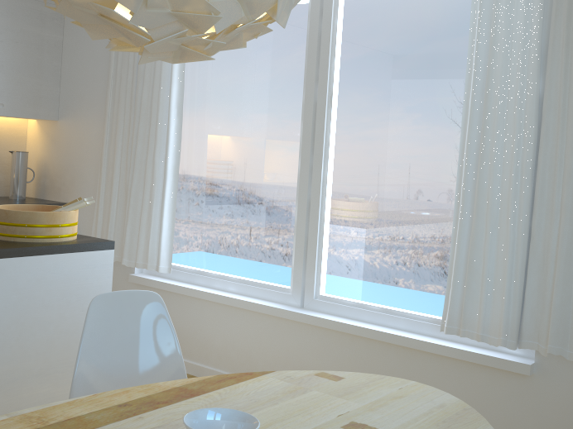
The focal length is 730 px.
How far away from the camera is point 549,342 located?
124 inches

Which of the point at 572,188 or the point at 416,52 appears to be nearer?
the point at 572,188

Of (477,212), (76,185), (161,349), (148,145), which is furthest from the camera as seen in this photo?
(76,185)

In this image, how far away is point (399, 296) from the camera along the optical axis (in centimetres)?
385

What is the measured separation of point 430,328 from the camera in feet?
12.2

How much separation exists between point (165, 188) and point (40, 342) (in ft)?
5.27

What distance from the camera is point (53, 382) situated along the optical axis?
334cm

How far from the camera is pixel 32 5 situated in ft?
17.1

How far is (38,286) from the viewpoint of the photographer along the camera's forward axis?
10.6 feet

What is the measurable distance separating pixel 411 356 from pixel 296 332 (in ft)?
2.40

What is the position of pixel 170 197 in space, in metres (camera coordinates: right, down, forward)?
(-0.74, -0.11, 4.69)

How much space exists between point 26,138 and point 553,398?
169 inches

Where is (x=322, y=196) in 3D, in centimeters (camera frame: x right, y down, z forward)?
(20, -10, 412)

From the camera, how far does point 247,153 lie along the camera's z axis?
448cm

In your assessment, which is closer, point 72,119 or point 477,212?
point 477,212

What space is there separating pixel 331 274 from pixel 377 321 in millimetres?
388

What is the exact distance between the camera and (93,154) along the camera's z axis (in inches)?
207

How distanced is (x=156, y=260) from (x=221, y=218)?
511 millimetres

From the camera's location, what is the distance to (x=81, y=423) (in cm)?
185

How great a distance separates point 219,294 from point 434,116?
1.69 metres

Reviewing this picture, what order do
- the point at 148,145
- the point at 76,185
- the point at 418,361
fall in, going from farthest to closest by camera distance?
the point at 76,185
the point at 148,145
the point at 418,361

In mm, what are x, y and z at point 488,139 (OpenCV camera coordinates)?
(932, -346, 3326)

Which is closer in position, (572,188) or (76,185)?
(572,188)
